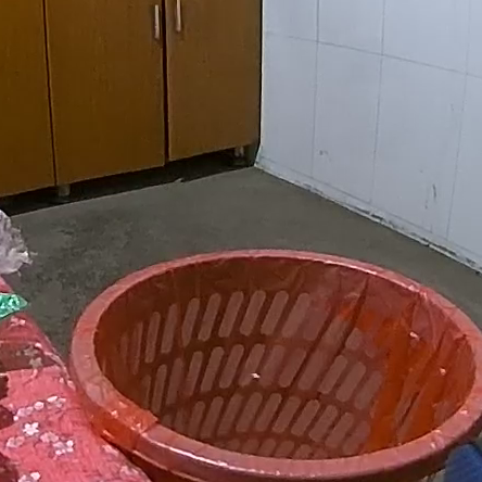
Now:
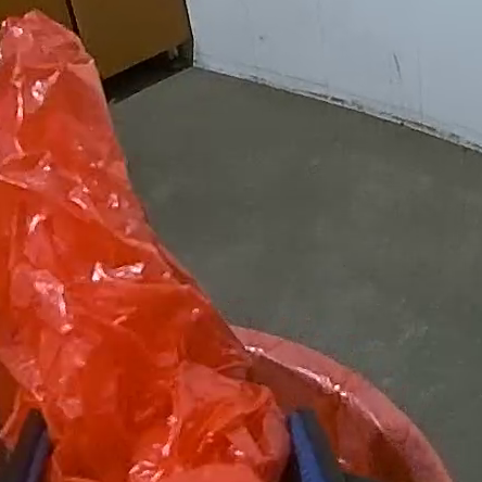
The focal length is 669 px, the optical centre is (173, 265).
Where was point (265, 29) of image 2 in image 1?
[327, 145]
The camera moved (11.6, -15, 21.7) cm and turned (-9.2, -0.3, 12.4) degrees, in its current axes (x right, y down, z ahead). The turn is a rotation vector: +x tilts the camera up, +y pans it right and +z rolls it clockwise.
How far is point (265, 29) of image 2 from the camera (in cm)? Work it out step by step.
Same point in image 1: (327, 145)
Lens distortion: too large to triangulate
Depth by eye ≈ 168.7 cm
